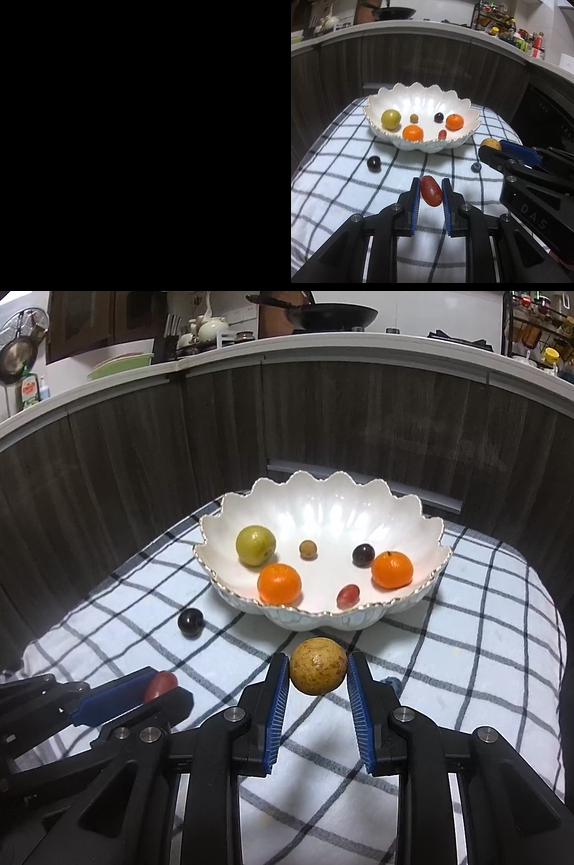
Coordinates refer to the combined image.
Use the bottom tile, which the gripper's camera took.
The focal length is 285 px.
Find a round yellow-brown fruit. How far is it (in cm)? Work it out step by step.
Pixel: (318, 666)
Opposite edges: (318, 636), (318, 696)
Apparent size = 696 - 636 = 60 px
Real size ≈ 2.6 cm
Distance = focal length × real size / apparent size = 285 × 2.6 / 60 = 12.3 cm
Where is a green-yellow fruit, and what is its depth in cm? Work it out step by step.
Pixel: (255, 545)
Opposite edges: (255, 524), (255, 569)
Apparent size = 569 - 524 = 45 px
Real size ≈ 5.1 cm
Distance = focal length × real size / apparent size = 285 × 5.1 / 45 = 32.3 cm
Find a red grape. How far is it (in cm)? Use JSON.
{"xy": [347, 596], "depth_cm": 28.9}
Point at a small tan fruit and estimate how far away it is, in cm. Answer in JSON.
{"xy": [308, 549], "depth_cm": 34.4}
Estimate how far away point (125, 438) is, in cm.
66.4
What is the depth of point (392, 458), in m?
0.645
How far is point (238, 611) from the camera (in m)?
0.297
